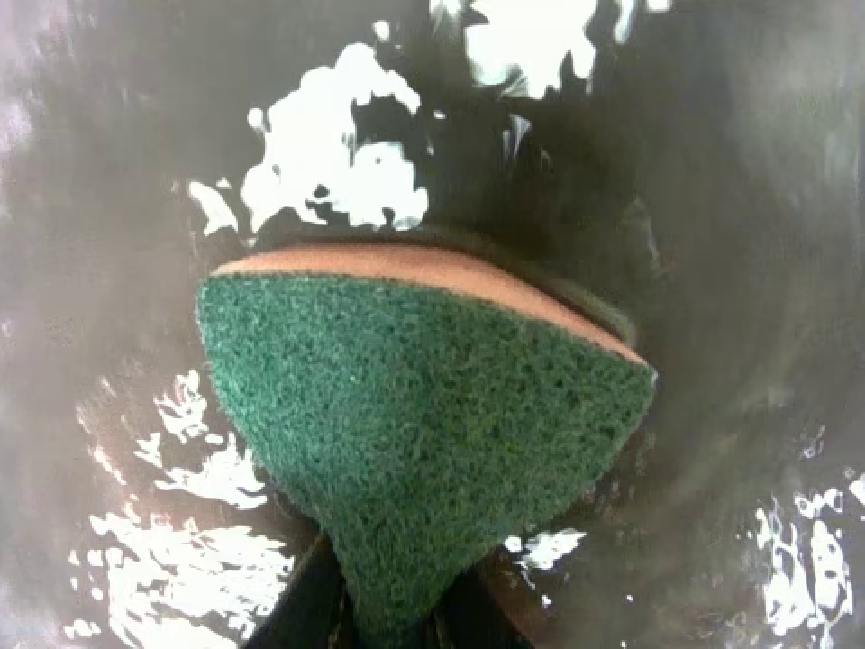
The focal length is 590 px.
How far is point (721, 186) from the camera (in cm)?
8.3
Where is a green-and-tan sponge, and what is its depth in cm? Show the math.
Pixel: (433, 415)
Edge pixels: (326, 274), (525, 526)
Apparent size = sqrt((525 - 326)^2 + (526 - 274)^2) = 321 px
Real size ≈ 3.7 cm
Depth = focal length * real size / apparent size = 590 * 3.7 / 321 = 6.8 cm
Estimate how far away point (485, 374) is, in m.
0.063
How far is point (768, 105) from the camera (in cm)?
7.9
